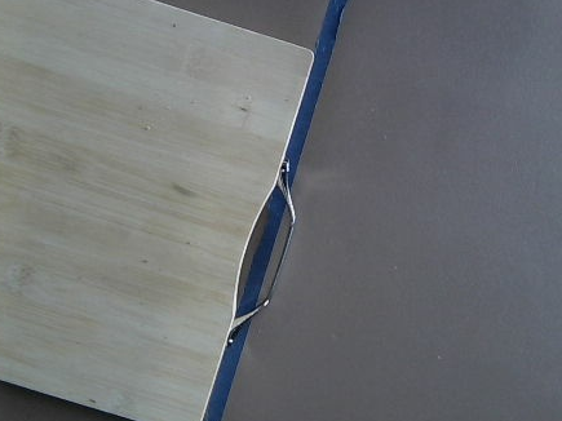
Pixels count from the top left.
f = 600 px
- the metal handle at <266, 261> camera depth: 37.1 cm
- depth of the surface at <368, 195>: 36.7 cm
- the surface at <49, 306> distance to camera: 36.5 cm
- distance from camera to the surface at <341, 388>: 38.4 cm
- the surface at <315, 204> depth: 36.7 cm
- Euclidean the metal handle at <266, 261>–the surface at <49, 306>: 13.5 cm
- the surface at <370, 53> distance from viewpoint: 35.5 cm
